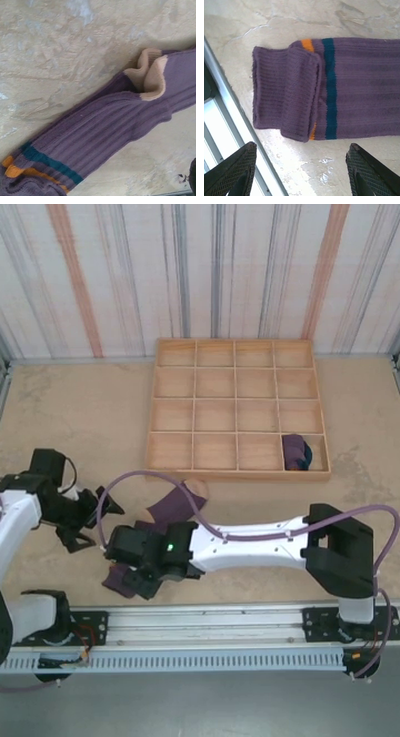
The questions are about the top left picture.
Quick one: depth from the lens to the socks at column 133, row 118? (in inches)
Roughly 7.8 in from the viewpoint.
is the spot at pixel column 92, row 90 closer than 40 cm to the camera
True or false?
True.
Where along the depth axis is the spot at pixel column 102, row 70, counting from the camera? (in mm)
Roughly 157 mm from the viewpoint.
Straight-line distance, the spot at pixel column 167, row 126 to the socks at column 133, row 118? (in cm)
I'd say 9.1 cm.
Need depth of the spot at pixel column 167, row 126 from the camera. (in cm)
Depth: 26.8 cm.
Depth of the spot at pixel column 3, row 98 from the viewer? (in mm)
128 mm from the camera.
